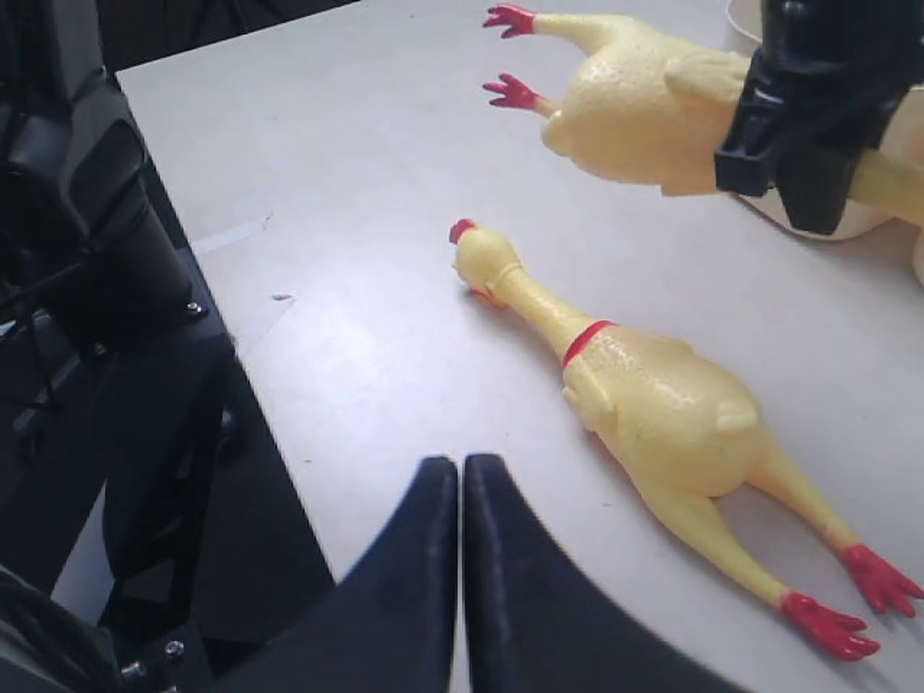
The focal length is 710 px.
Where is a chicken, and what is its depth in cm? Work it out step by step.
Location: (682, 425)
Endpoints: (627, 472), (736, 377)
Size in pixels = √((736 - 627)² + (472 - 377)²) = 145 px
True size ≈ 8.3 cm
Distance = focal length × true size / size in pixels = 710 × 8.3 / 145 = 40.6 cm
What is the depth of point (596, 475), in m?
0.450
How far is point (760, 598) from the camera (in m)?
0.392
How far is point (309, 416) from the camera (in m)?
0.498
